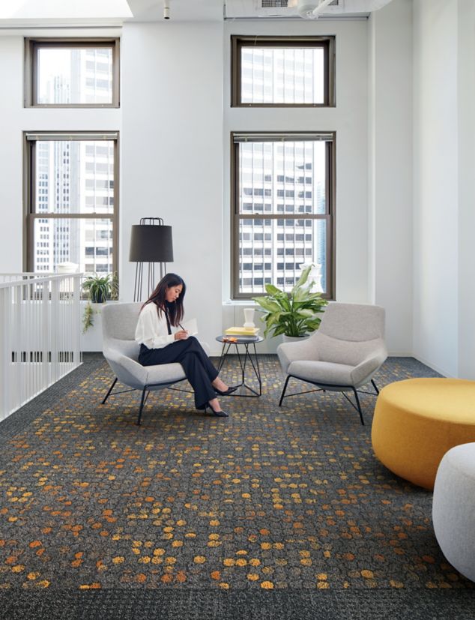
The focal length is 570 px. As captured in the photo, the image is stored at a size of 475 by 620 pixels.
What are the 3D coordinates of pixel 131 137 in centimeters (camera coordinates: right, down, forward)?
(-127, -206, 679)

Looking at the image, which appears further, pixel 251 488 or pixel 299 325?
pixel 299 325

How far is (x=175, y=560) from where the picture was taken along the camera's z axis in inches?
87.1

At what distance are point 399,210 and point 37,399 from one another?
4590 millimetres

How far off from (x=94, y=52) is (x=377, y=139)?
149 inches

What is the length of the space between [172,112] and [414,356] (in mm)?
4116

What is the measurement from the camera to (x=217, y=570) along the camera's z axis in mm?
2141

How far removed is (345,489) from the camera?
9.57 feet

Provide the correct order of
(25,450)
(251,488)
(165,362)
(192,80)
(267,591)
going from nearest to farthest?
1. (267,591)
2. (251,488)
3. (25,450)
4. (165,362)
5. (192,80)

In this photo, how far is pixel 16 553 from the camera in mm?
2264

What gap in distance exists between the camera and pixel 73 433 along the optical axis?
3.84m

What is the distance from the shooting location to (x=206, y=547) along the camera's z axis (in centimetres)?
231

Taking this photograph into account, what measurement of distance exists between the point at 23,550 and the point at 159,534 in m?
0.55

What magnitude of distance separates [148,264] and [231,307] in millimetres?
1137

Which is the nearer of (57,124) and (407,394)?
(407,394)

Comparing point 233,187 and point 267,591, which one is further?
point 233,187

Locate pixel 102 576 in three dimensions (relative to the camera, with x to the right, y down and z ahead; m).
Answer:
(-0.50, 0.99, 2.10)

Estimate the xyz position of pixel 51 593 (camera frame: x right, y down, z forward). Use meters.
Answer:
(-0.66, 1.00, 2.00)

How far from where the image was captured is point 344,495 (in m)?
2.84

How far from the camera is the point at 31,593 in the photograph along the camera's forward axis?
1996 millimetres

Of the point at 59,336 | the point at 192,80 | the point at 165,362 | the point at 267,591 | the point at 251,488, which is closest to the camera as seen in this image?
the point at 267,591

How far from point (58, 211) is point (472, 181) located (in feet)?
16.3

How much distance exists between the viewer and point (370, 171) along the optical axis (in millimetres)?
7047
